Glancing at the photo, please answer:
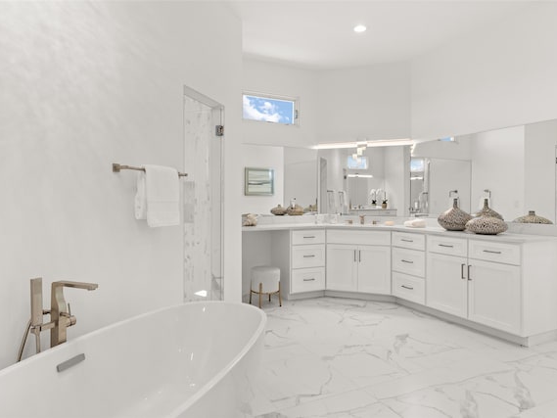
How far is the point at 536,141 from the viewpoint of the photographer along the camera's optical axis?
11.5 feet

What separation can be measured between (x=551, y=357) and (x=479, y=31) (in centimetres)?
310

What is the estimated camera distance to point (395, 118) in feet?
16.1

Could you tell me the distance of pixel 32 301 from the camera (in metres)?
1.54

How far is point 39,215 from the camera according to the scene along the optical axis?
1690mm

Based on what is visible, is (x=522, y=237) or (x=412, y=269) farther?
(x=412, y=269)

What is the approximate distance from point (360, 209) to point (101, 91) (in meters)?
3.71

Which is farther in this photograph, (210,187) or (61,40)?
(210,187)

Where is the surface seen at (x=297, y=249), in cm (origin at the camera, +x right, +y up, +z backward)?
(21, -46, -452)

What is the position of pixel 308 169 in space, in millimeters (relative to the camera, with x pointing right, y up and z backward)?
(390, 505, -5034)

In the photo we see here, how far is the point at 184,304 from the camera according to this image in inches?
89.0

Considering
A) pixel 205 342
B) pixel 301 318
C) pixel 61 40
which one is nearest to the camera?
pixel 61 40

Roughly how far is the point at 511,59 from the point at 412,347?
282 cm

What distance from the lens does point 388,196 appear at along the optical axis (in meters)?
4.95

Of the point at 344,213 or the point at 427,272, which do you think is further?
the point at 344,213

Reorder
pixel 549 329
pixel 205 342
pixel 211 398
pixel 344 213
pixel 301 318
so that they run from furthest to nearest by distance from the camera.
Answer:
pixel 344 213 > pixel 301 318 > pixel 549 329 > pixel 205 342 > pixel 211 398

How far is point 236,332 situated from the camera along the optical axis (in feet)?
7.41

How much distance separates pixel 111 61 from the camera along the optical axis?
2099 mm

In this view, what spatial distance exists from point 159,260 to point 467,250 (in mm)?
2662

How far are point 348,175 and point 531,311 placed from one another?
2582 millimetres

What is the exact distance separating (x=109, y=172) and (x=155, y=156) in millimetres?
448

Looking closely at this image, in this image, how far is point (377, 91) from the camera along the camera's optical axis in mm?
5014

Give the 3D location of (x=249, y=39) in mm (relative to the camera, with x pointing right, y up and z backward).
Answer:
(-317, 1825, -4198)
